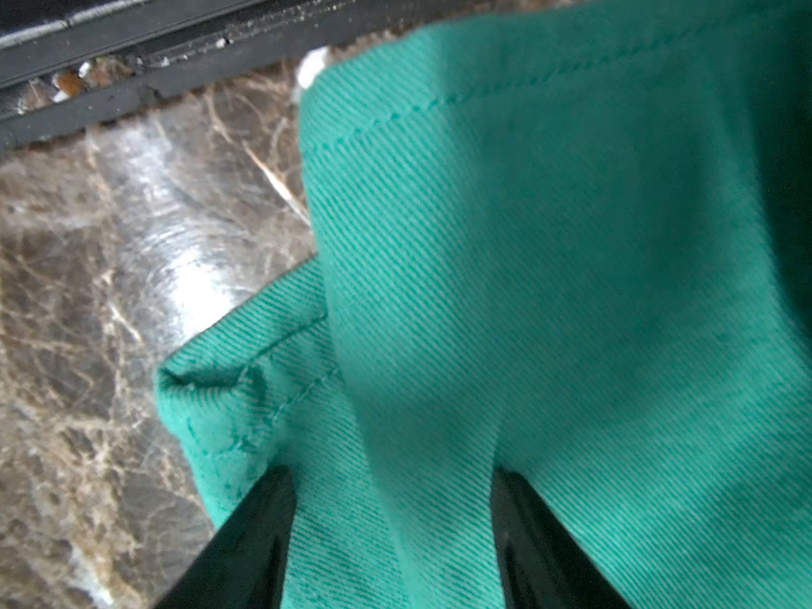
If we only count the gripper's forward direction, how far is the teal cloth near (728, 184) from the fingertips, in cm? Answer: 2.5 cm
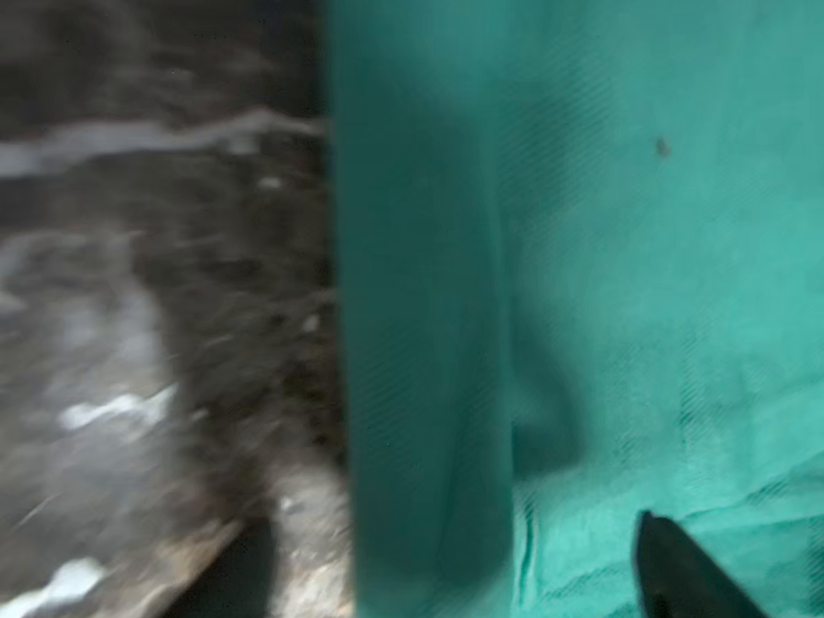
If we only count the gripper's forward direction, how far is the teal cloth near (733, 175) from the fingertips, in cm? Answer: 3.8 cm
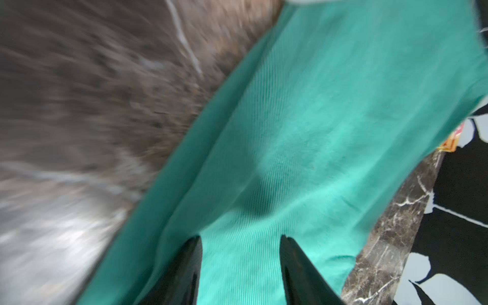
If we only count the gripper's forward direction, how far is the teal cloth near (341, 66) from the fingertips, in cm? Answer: 4.9 cm
